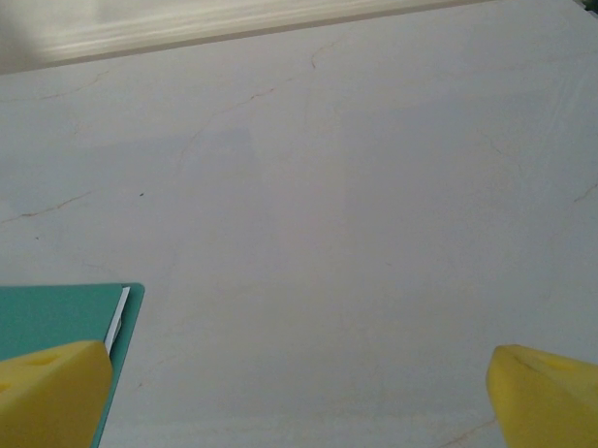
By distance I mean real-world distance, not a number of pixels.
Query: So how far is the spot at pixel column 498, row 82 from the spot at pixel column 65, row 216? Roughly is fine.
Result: 32 cm
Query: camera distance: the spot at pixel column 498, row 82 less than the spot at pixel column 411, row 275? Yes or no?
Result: no
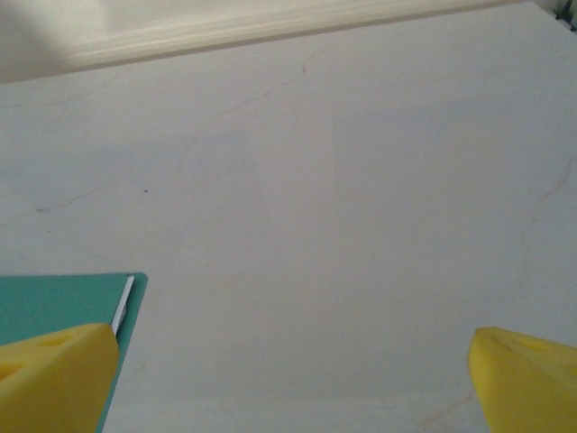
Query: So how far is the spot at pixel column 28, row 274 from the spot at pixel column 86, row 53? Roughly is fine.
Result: 31 cm
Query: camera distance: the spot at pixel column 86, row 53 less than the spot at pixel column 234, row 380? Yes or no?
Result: no
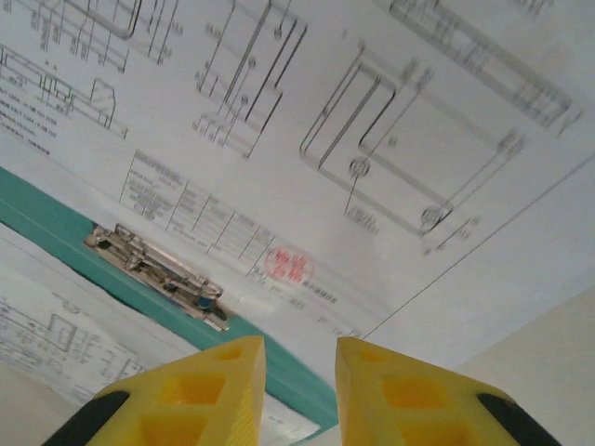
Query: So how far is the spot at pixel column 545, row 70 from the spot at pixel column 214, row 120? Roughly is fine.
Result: 12 cm
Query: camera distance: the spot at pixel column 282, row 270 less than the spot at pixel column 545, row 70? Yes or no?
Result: no
